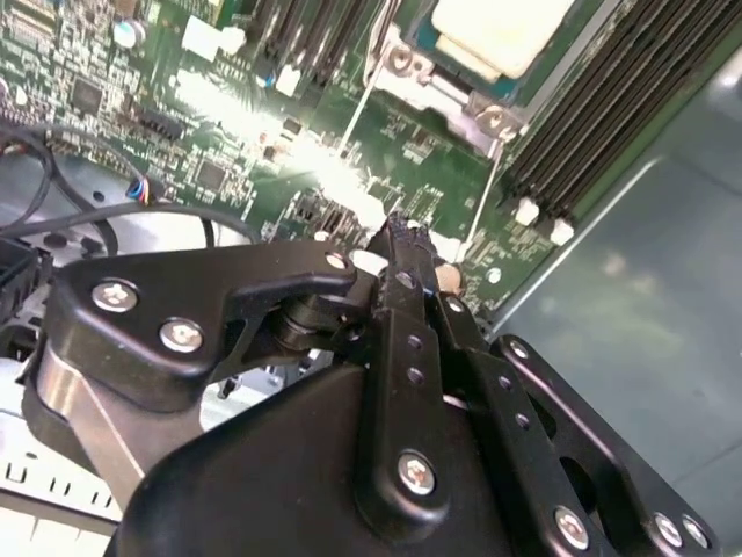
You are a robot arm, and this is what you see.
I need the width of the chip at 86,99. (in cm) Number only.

1.2

